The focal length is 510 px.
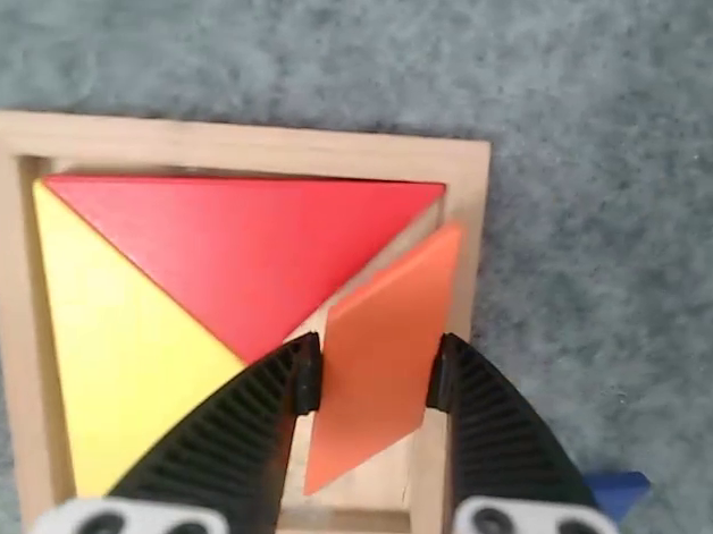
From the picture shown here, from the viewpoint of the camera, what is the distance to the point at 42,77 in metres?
0.127

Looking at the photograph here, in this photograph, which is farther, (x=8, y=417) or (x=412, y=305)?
(x=8, y=417)

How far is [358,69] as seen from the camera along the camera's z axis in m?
0.128

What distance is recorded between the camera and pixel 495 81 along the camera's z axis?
131 millimetres

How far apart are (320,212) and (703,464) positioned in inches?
5.61

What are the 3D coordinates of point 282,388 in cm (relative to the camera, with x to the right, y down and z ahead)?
(-1.5, 2.5, 10.6)

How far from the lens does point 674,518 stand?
0.166 metres

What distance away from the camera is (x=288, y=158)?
0.127m

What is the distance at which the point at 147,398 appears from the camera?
143 mm

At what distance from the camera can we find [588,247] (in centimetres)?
14.3

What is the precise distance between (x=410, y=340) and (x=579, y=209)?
0.061 metres

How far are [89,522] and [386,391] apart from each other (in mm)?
72

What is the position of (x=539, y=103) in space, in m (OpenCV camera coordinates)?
(0.047, -0.042, 0.133)

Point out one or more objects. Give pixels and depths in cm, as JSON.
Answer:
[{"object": "tray", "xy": [253, 135], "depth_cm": 12.5}]

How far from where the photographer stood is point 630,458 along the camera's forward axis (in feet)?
0.519

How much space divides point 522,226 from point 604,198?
2.3 centimetres
